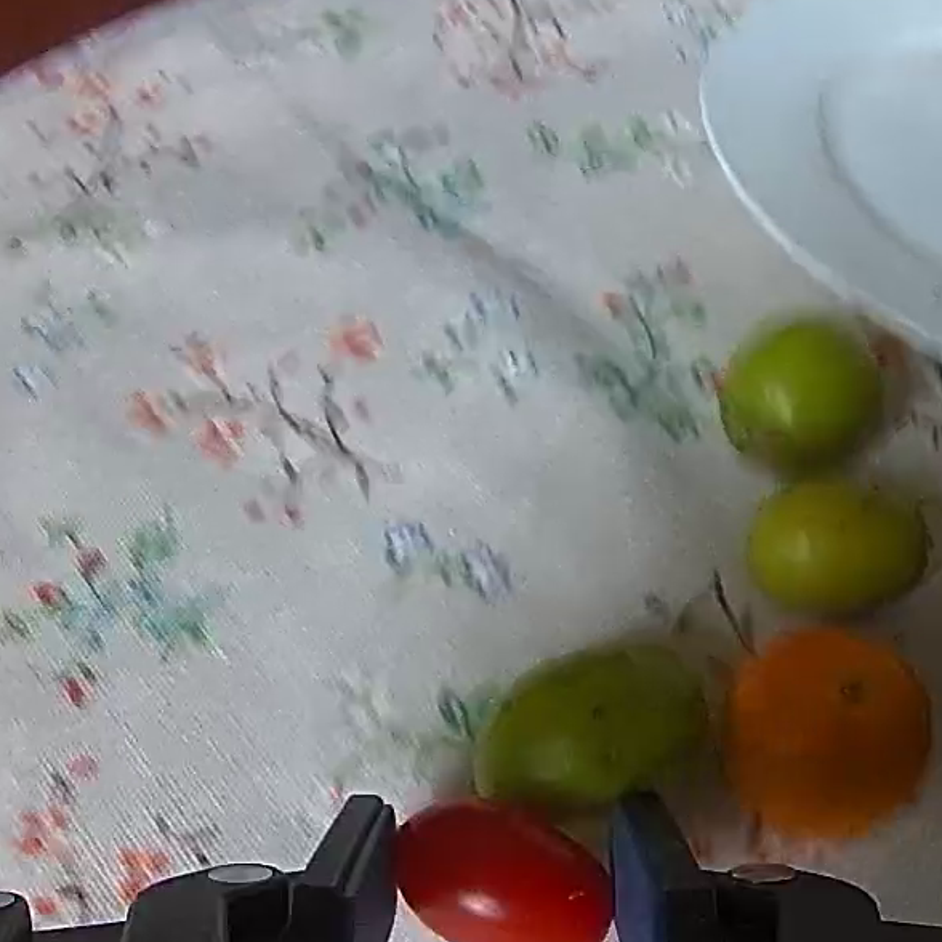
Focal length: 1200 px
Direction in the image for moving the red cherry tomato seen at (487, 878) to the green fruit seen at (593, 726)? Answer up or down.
up
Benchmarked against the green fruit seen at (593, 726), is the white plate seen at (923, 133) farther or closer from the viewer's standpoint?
farther
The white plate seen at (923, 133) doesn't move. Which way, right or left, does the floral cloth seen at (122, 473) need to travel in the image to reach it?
right
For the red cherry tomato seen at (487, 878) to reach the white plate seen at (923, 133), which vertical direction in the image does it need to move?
up
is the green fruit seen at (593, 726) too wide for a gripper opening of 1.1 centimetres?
yes
